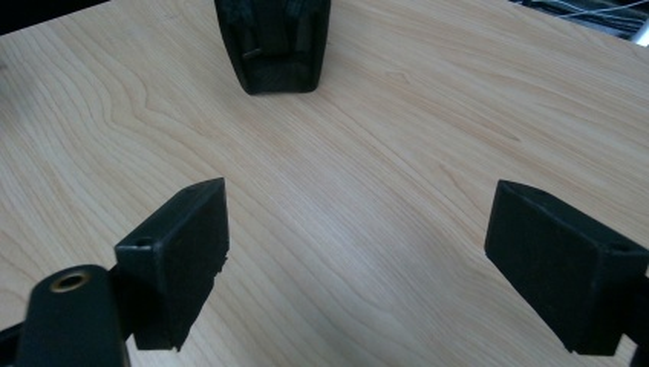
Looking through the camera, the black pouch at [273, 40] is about 21.7 cm away.
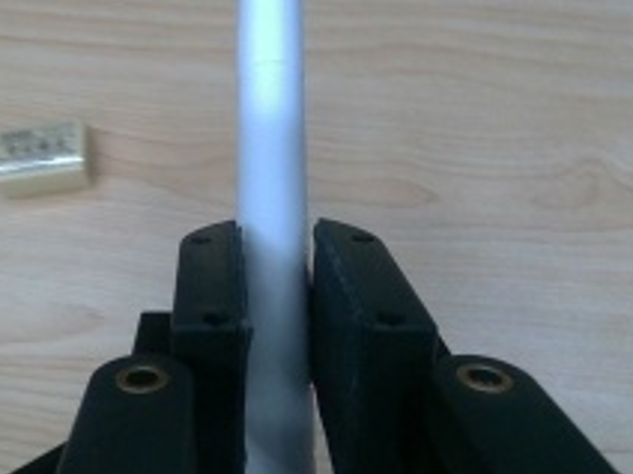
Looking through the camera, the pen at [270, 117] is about 10.1 cm away.
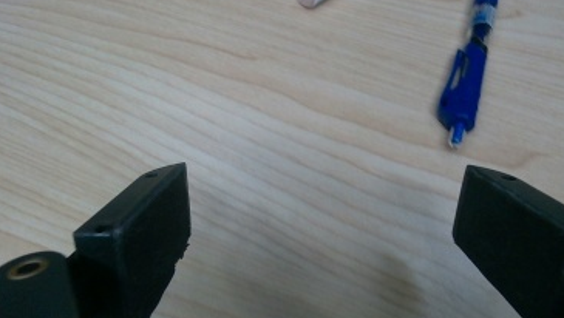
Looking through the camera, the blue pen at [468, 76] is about 14.9 cm away.
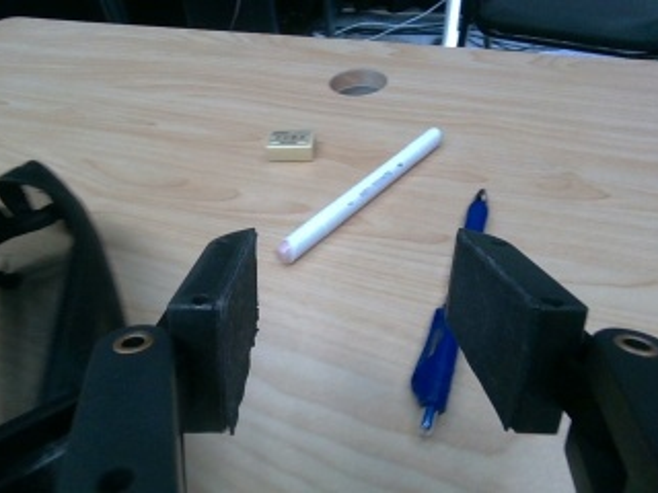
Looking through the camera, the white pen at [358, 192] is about 26.5 cm away.
